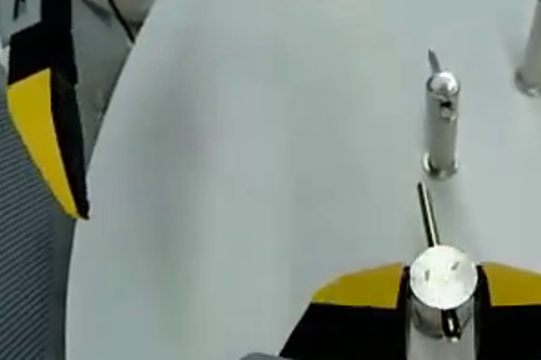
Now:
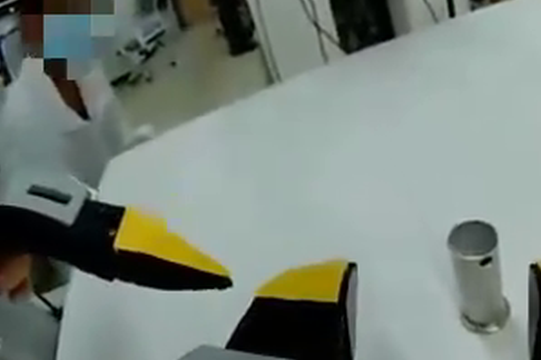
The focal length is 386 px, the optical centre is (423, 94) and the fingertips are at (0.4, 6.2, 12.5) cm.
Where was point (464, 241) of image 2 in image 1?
out of view
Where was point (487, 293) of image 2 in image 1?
out of view
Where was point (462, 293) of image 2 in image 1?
[527, 50]
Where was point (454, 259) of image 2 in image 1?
[538, 7]
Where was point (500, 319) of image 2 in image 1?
out of view
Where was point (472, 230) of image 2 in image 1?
out of view
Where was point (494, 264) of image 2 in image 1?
out of view
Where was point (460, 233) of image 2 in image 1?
out of view
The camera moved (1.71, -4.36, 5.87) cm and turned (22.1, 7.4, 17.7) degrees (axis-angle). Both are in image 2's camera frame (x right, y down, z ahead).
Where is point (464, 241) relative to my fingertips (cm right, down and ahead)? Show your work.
In image 1: out of view, so can't triangulate
Depth by eye ~ 13.9 cm
Right of the camera ~ 1.5 cm
Down from the camera ~ 5.6 cm
From the fingertips = (right, down, depth) - fingertips = (1.5, 5.6, 13.9) - (0.4, 6.2, 12.5) = (1.1, -0.6, 1.4) cm
Is that point where the fingertips would close? maybe
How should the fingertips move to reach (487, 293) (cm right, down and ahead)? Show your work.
In image 1: out of view, so can't triangulate
Depth by eye ~ 14.5 cm
Right of the camera ~ 2.7 cm
Down from the camera ~ 8.3 cm
From the fingertips = (right, down, depth) - fingertips = (2.7, 8.3, 14.5) - (0.4, 6.2, 12.5) = (2.3, 2.1, 2.0) cm
Is that point where the fingertips would close? no
